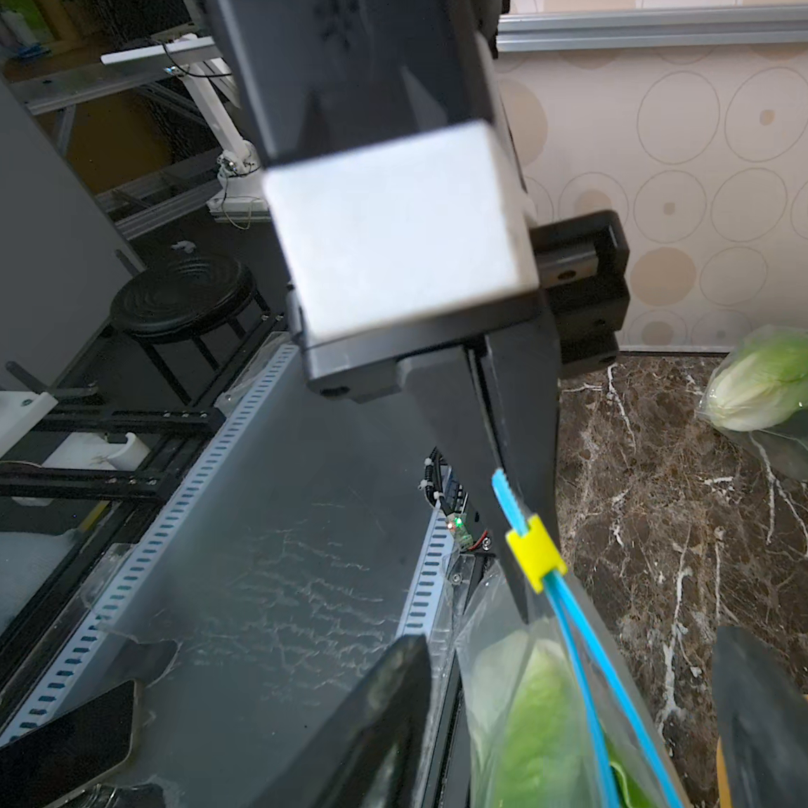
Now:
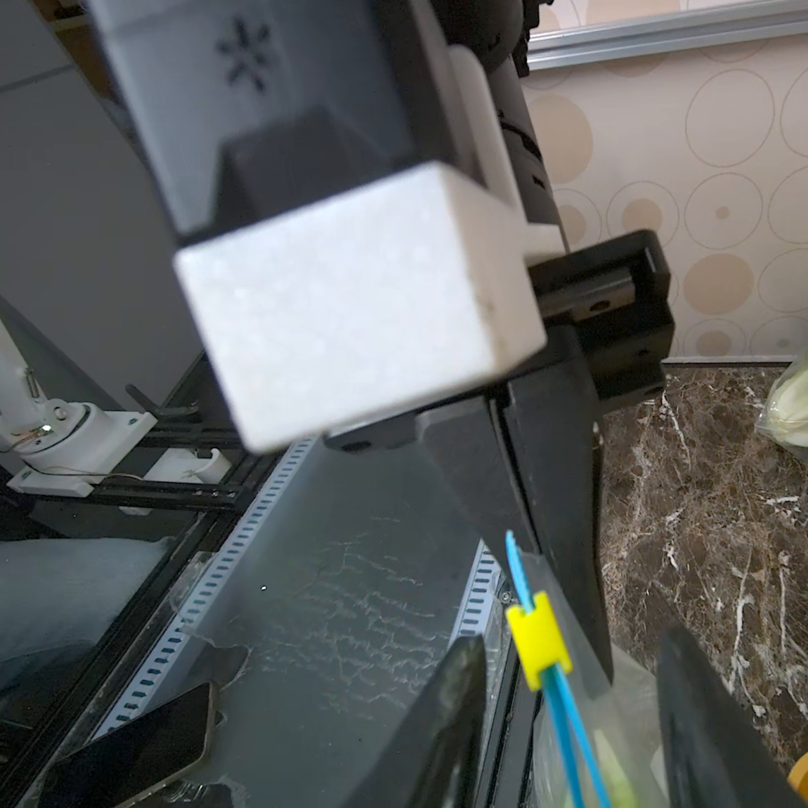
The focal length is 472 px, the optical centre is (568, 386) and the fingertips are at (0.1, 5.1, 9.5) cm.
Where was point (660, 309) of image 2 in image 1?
[617, 283]
